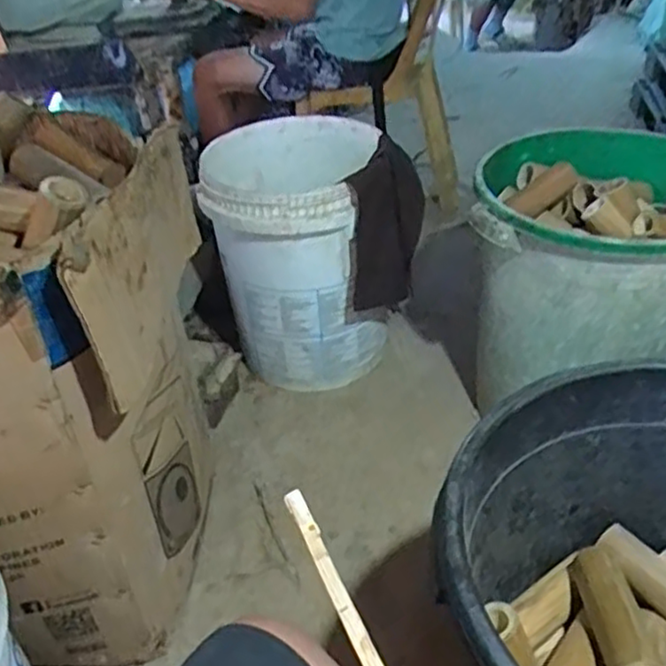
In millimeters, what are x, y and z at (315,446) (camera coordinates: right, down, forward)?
(-36, 240, 1470)

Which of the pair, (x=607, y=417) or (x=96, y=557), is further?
(x=96, y=557)

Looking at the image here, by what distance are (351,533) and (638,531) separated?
55.4 cm

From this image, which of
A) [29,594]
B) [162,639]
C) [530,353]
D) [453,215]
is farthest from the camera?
[453,215]

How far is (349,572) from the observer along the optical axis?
1.23 meters

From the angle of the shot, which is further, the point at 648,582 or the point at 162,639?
the point at 162,639

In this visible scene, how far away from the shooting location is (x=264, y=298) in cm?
147.5

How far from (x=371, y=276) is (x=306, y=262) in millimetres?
144

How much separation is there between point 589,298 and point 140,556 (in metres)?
0.78

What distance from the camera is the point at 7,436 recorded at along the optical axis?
0.80 metres

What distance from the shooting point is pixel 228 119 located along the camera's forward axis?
83.46 inches

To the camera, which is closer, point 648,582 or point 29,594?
point 648,582

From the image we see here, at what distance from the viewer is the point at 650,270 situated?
1035 millimetres

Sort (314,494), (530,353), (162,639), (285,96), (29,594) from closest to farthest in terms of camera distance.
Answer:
1. (29,594)
2. (162,639)
3. (530,353)
4. (314,494)
5. (285,96)

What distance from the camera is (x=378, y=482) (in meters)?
1.41

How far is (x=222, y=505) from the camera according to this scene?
1.40 metres

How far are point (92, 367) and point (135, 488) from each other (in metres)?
0.24

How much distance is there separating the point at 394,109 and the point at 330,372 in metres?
1.03

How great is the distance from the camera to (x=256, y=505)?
4.379 feet

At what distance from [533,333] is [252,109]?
1.25m

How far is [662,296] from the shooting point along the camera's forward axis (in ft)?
3.51

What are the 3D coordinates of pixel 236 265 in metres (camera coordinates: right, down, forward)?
(-0.199, -0.140, 1.443)

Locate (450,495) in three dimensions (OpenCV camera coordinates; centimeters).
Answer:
(10.6, 14.7, 63.0)
